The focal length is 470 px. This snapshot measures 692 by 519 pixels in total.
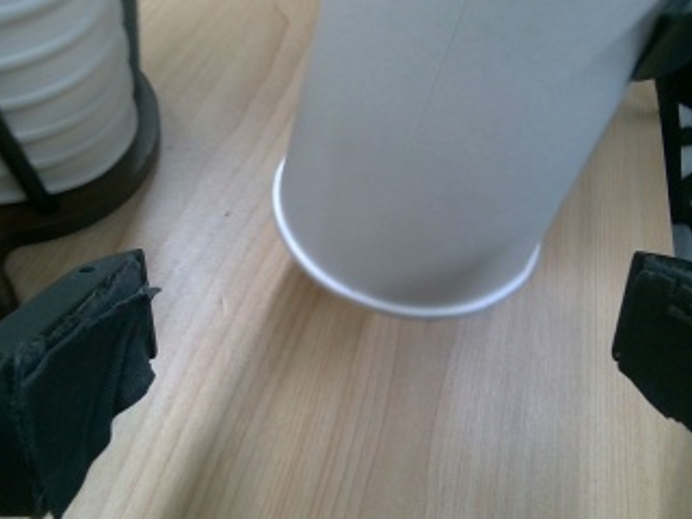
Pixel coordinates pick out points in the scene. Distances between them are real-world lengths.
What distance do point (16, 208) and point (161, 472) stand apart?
4.01 inches

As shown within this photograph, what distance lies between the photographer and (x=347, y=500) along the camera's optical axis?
15.6 centimetres

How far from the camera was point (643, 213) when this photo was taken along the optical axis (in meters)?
0.265

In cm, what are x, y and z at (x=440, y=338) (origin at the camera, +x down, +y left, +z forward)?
(3.2, -3.9, 19.4)

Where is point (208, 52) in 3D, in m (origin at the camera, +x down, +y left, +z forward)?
(-0.105, 0.070, 0.235)

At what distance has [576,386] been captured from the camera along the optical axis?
201mm

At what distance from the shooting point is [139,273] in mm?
87

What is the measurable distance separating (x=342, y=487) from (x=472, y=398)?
0.062m

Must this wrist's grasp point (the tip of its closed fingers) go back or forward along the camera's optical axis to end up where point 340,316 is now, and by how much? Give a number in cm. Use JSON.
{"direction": "forward", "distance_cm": 7.3}

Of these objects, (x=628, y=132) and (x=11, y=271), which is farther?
(x=628, y=132)

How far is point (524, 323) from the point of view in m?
0.209

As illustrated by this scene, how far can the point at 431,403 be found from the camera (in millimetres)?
180

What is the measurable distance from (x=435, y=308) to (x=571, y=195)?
0.538ft

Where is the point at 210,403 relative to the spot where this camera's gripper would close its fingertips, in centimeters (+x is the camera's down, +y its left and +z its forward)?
(4.2, 5.3, 4.5)

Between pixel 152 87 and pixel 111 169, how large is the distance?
6.1 cm

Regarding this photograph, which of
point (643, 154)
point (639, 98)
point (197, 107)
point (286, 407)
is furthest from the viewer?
point (639, 98)

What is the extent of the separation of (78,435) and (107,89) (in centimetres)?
12.2

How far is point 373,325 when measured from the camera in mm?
189

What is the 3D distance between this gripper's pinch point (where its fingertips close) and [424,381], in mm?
84

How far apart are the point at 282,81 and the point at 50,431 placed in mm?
210

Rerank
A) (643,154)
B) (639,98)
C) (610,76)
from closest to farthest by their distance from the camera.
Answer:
(610,76) < (643,154) < (639,98)

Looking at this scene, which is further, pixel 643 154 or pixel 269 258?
pixel 643 154

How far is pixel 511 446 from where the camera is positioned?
0.181 m

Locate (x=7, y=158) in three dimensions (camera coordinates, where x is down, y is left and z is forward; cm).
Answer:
(-3.0, 10.0, 13.5)

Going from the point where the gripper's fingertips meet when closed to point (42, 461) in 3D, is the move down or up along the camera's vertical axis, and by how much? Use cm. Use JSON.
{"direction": "down", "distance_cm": 2.0}

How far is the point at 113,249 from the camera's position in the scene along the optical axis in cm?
17.5

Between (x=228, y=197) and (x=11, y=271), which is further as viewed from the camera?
(x=228, y=197)
